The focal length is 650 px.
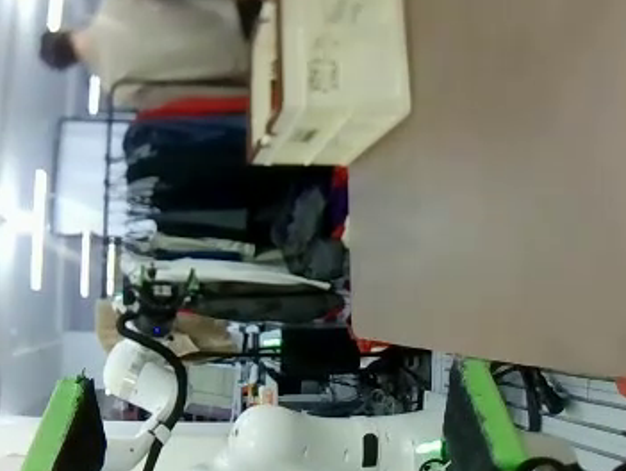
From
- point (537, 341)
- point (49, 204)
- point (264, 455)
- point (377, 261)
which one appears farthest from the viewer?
point (49, 204)

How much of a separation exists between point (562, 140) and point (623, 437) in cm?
31.9

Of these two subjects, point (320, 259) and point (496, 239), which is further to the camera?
point (320, 259)

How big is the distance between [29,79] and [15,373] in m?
1.795

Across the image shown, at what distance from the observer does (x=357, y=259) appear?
4.127 feet

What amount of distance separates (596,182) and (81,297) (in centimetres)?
410.7

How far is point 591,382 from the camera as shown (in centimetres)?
68.2

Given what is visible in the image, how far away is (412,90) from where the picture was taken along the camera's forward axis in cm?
93.0

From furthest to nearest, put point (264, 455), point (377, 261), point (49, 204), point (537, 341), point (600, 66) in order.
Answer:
point (49, 204)
point (377, 261)
point (264, 455)
point (537, 341)
point (600, 66)

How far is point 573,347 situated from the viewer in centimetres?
53.6

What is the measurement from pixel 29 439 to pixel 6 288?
1.973 m

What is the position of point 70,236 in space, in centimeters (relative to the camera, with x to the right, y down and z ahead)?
(-155.0, 2.1, 396.7)

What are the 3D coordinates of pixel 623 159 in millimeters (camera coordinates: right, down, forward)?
(245, -55, 469)

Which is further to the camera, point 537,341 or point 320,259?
point 320,259

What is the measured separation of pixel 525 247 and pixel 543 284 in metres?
0.051

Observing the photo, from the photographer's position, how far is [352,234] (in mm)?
1293

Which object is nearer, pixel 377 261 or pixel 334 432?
pixel 334 432

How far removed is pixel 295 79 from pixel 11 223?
303.5 centimetres

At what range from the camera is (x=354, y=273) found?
1.276 m

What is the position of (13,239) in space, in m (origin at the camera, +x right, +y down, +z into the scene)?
(-1.689, 0.047, 3.409)

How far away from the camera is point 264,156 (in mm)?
1120

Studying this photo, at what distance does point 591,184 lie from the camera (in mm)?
512

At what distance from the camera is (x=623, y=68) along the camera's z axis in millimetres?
461
